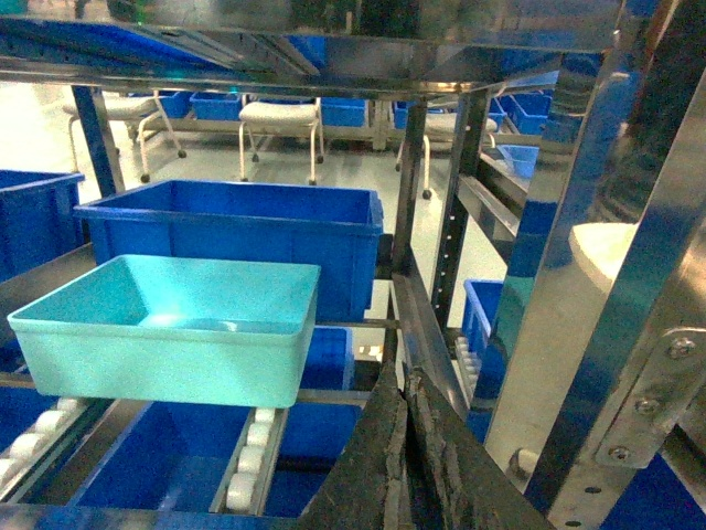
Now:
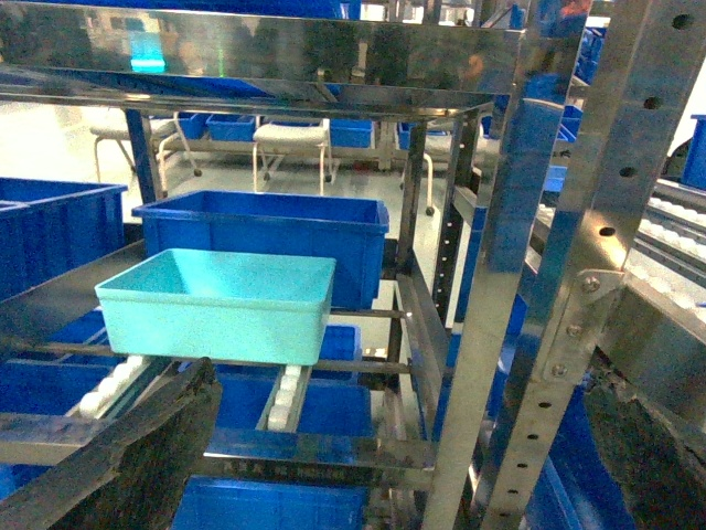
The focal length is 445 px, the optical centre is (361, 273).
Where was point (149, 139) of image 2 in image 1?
[107, 120]
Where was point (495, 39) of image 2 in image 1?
out of view
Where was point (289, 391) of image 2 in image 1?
[258, 447]
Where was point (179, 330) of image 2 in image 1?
[120, 368]
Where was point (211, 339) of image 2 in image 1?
[161, 378]
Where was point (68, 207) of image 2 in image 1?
[5, 203]
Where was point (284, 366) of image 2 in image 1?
[253, 408]
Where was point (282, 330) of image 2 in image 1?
[250, 367]
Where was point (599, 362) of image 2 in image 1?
[676, 444]
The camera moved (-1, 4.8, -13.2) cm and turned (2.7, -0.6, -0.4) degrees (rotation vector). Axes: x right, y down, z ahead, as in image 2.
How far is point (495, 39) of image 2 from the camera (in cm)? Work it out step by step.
In image 1: out of view, so can't triangulate
Depth ≈ 27.4 cm
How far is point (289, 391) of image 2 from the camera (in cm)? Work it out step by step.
In image 1: (258, 447)
Lens distortion: small
Without the rotation = (258, 447) rotated by (-2.7, 0.6, 0.4) degrees = (260, 470)
Parallax in y = 470 - 391 = 79 px
Pixels from centre = 470 - 273 = 197 px
Depth = (focal length × move down - pixels from centre × move ahead) / parallax = (445 × 4.8 - 197 × (-13.2)) / 79 = (2136 - (-2600.4)) / 79 = 4736.4 / 79 = 60.0 cm
